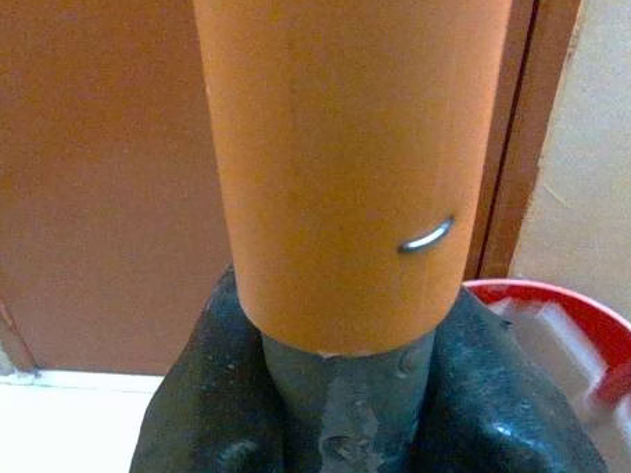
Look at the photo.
Depth estimate for point 4,344, please. Report lengths in mm. Tell me briefly. Answer: Around 932 millimeters.
How much extra distance from the camera does point 569,13 have compared with point 570,433? Report lengths in mm. Tell me briefly. Answer: 498 millimeters more distance.
Is point 512,400 more distant from the camera than 30 millimeters? Reply YES or NO. Answer: YES.
Find the depth of point 479,359. Report lengths in mm. Tell me briefly. Answer: 66 millimeters, roughly.
Find the distance between point 426,441 and the camera. Report lengths in mm. Tell me briefly. Answer: 69 millimeters from the camera.
distance from camera to point 314,387? Report lengths in mm. Tell me briefly. Answer: Estimated at 62 millimeters.
